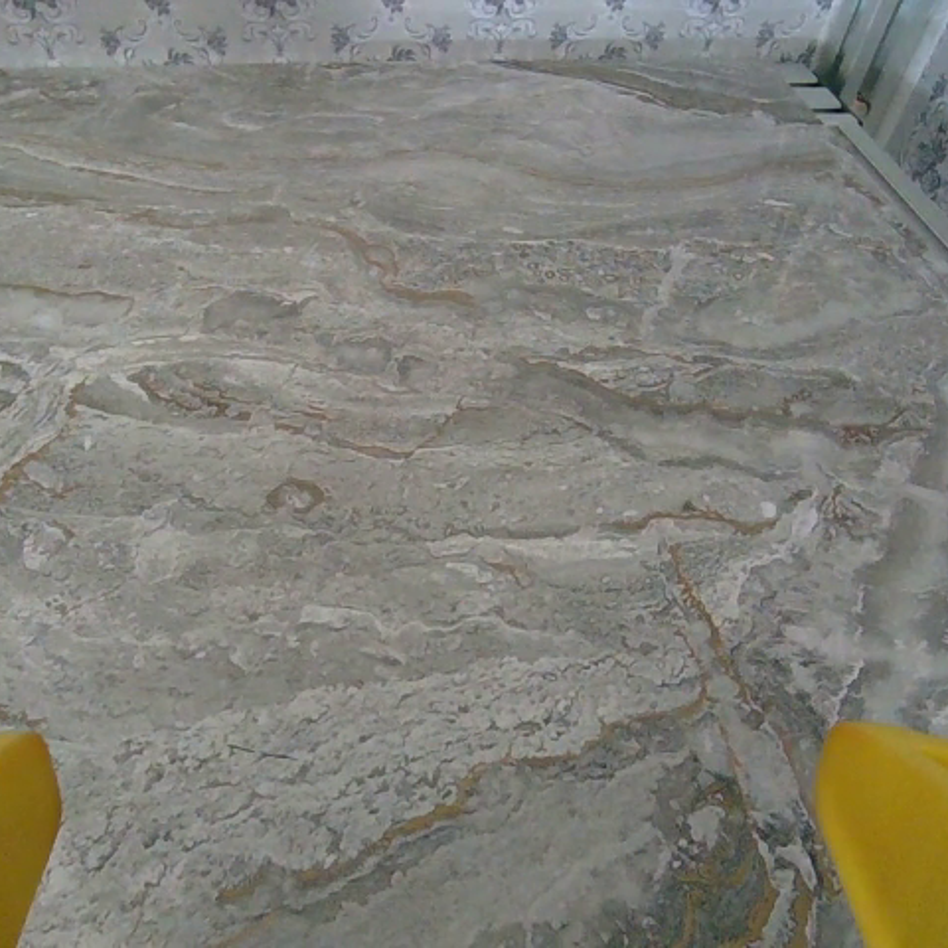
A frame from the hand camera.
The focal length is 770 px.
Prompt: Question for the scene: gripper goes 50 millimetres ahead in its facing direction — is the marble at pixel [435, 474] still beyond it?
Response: Yes.

